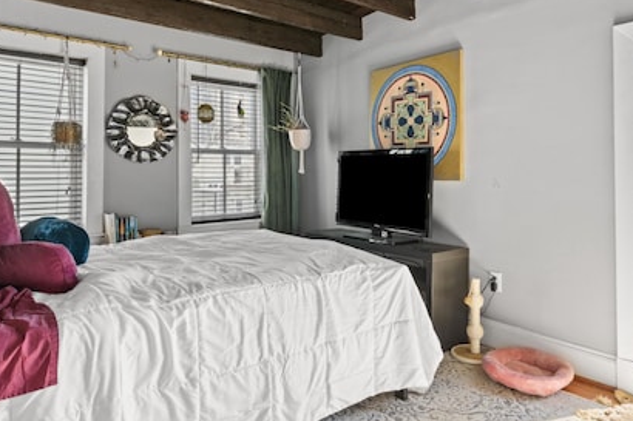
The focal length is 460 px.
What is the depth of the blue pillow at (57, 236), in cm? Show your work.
Edges: (21, 227), (88, 257)
Actual size ≈ 31.7 cm
Size in pixels = √((88 - 21)² + (257 - 227)²) = 73 px
Distance = focal length × actual size / size in pixels = 460 × 31.7 / 73 = 199.8 cm
